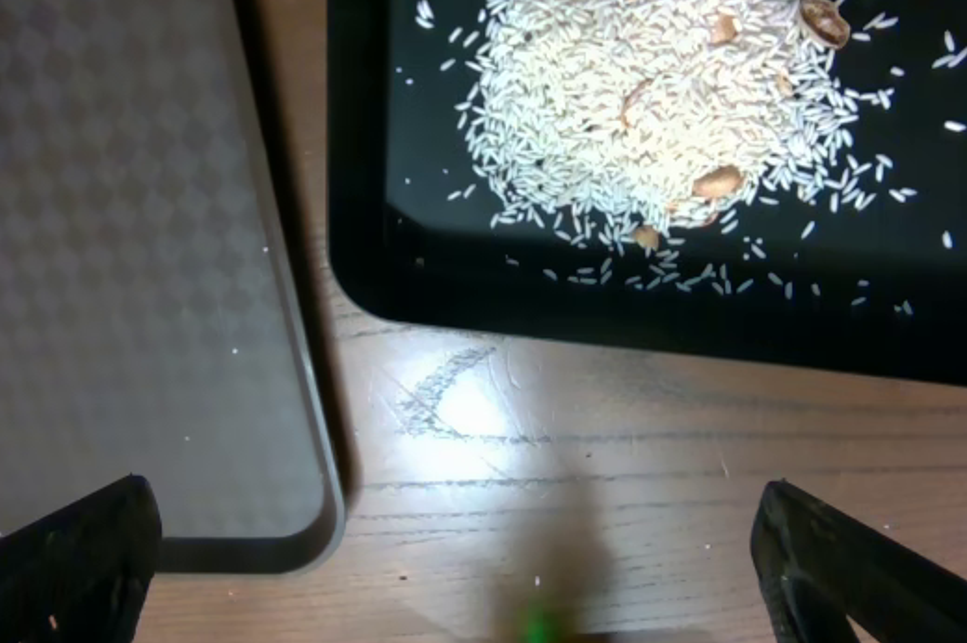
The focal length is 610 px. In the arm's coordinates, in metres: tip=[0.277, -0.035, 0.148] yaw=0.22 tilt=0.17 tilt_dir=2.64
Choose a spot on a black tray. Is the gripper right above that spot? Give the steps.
Black tray: at (419, 251)
Going straight down, the gripper lands at: (501, 275)
Offset right in the image ≈ -0.034 m
Offset up in the image ≈ 0.009 m
Image right, in the arm's axes = (cos(yaw), sin(yaw)) = (cos(0.22), sin(0.22)) = (0.976, 0.218)
Image up, in the arm's axes = (-sin(yaw), cos(yaw)) = (-0.218, 0.976)
Move = offset right × image right + offset up × image up = -0.034 × (0.976, 0.218) + 0.009 × (-0.218, 0.976) = (-0.035, 0.001) m
Goal = tip + move = (0.277, -0.035) + (-0.035, 0.001) = (0.242, -0.034) m
Length of the move = √((-0.035)² + 0.001²) = 0.035 m
Lined up (within 0.02 m)? 0.035 ≥ 0.02, so no
